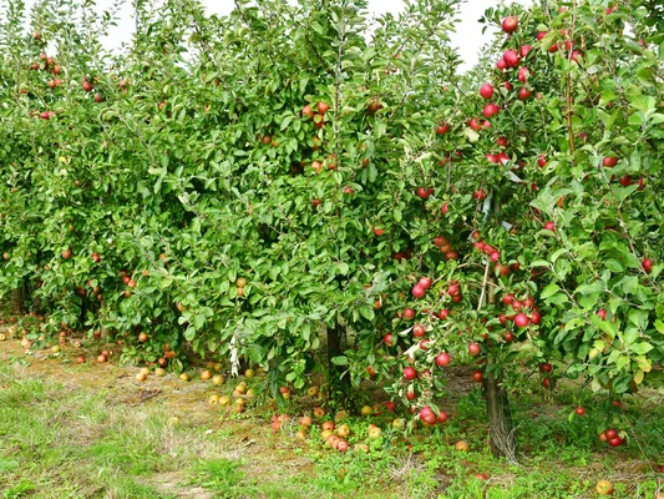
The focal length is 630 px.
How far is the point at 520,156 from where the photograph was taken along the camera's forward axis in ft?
11.2

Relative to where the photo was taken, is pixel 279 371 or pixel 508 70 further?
pixel 279 371

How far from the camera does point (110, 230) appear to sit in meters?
5.36

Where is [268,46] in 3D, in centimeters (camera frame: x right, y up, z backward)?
(-40, 128, -400)

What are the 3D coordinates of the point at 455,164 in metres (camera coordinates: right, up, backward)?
(0.67, 0.46, -3.41)

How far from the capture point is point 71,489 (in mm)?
3258

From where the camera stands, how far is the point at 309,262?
148 inches

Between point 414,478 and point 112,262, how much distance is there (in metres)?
3.29

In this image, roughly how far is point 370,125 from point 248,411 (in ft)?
7.29

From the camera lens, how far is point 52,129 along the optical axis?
5700mm

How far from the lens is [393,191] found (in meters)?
3.57

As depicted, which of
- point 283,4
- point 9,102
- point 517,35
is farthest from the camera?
point 9,102

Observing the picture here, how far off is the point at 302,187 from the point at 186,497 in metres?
1.84

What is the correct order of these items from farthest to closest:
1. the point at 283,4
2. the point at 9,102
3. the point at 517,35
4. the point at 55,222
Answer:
the point at 9,102 > the point at 55,222 > the point at 283,4 > the point at 517,35

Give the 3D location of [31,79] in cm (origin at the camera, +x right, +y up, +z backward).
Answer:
(-305, 173, -648)

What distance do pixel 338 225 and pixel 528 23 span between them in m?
1.47

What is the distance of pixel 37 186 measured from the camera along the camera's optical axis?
19.9ft

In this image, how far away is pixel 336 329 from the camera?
443 centimetres

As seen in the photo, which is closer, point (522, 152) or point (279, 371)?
point (522, 152)

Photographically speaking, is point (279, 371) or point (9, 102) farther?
point (9, 102)

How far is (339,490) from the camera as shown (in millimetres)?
3320

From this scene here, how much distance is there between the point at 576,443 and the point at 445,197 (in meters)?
1.85

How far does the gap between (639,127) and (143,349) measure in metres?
4.56
